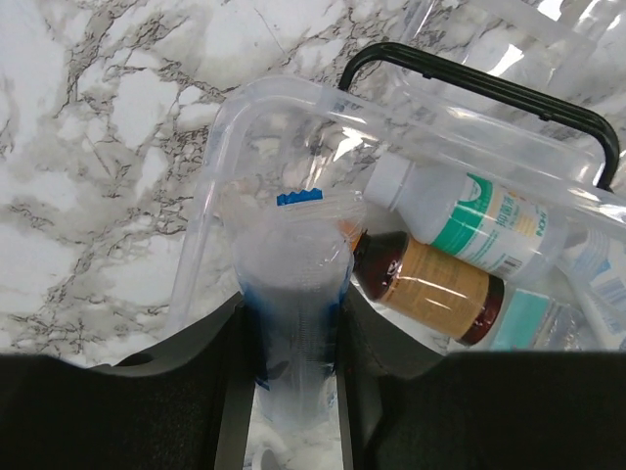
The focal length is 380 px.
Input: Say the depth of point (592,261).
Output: Approximately 20.0 cm.
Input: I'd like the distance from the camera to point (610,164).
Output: 14.2 cm.
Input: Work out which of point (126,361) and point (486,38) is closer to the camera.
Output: It looks like point (126,361) is nearer.
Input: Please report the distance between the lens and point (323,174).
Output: 24.3 cm from the camera.
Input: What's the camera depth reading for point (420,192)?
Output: The depth is 19.3 cm.
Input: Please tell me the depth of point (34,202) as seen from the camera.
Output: I'd estimate 29.9 cm.
